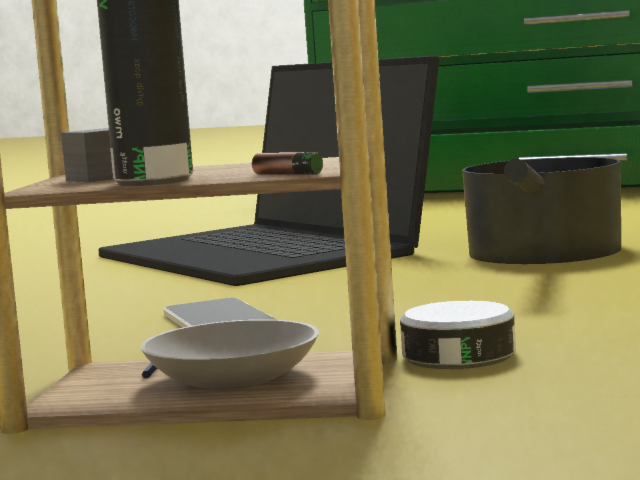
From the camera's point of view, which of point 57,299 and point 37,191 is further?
point 57,299

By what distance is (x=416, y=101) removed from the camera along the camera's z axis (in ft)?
4.940

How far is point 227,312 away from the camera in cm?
118.8

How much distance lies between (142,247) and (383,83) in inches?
14.08

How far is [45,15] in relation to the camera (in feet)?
3.217

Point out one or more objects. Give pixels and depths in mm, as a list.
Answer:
- battery (287,163): 857 mm
- bowl (230,345): 984 mm

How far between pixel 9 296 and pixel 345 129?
0.804 feet

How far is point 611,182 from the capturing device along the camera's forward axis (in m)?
1.388

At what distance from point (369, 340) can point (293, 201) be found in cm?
88.0

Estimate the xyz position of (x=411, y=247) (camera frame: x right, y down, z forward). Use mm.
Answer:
(103, 8, 1490)

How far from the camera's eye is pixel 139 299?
4.377 ft

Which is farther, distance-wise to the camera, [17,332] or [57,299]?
[57,299]

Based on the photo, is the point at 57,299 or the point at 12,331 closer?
the point at 12,331

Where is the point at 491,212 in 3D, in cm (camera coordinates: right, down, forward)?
(18.0, -2.9, 139.1)

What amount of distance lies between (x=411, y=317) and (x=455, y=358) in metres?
0.048

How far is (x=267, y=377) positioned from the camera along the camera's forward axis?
2.955 ft

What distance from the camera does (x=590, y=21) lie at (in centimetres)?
196.6

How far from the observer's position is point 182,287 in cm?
138.7
